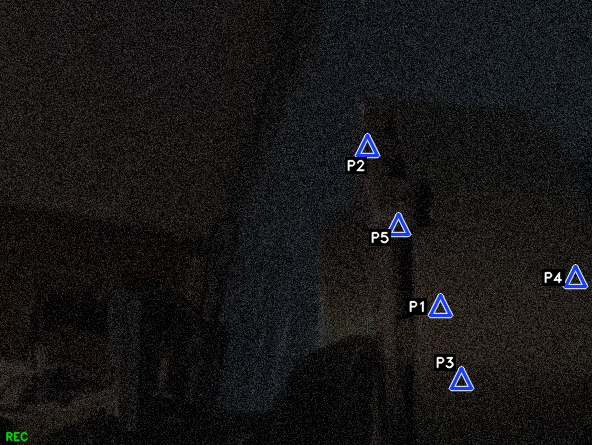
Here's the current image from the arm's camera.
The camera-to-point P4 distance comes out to 0.092 m.
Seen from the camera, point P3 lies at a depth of 0.087 m.
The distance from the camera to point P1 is 0.090 m.
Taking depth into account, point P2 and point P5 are 0.020 m apart.
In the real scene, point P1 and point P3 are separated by 0.009 m, point to point.
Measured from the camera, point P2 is 0.112 m away.
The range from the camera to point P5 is 0.096 m.
